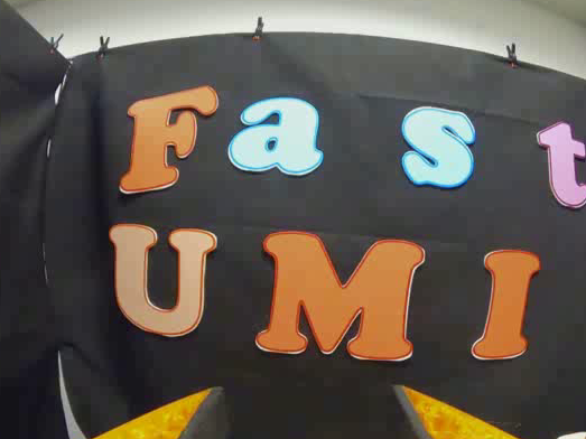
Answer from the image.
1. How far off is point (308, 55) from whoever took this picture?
Roughly 89.6 cm.
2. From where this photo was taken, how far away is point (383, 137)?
Around 79.6 cm.
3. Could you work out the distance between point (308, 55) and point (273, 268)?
Best guess: 65.4 cm.
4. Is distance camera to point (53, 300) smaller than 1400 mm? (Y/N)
Y.
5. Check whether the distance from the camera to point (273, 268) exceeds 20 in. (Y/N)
Y.
